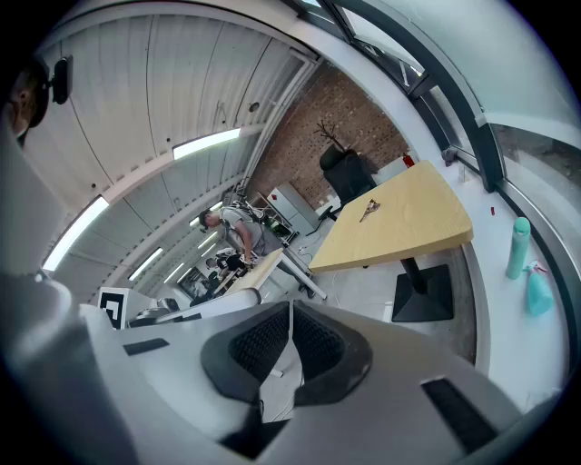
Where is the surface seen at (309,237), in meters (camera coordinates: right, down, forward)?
(0.475, 0.108, 3.585)

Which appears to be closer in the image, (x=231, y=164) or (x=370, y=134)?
(x=370, y=134)

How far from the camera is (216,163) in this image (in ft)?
9.485

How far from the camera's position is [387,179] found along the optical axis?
2.291 m

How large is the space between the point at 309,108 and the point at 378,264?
3.044 meters

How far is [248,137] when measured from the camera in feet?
9.631

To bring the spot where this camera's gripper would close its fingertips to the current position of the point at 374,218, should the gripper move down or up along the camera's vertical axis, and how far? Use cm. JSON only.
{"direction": "up", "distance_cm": 11.8}

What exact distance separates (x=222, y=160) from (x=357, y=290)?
3.744 meters

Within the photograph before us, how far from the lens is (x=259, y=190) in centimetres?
440.6

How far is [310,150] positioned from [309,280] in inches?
109.26

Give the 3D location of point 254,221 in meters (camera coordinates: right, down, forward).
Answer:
(-0.443, -0.150, 1.640)

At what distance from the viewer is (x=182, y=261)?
4715 millimetres

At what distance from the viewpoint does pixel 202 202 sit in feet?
11.278

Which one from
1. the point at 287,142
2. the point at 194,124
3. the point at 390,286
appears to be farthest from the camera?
the point at 287,142

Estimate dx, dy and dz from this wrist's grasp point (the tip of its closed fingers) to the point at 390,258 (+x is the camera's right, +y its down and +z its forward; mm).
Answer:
(292, 18, 234)

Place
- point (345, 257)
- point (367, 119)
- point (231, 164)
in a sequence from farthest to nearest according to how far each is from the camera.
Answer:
point (231, 164), point (367, 119), point (345, 257)

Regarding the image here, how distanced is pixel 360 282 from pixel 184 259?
6.199 meters

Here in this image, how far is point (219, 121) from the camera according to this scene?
6.037 ft

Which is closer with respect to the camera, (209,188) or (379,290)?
(379,290)

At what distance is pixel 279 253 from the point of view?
1.330 m

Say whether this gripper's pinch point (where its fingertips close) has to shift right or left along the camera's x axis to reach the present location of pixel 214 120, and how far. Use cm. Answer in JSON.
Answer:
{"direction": "left", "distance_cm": 127.4}

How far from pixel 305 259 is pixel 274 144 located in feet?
9.483

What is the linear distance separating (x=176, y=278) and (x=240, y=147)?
542.1 centimetres

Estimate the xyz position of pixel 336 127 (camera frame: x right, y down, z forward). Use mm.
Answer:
(879, -2055, 2214)

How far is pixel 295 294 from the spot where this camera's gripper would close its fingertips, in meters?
2.104

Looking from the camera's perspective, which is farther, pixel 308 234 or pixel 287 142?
pixel 308 234

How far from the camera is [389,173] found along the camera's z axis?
7.208 feet
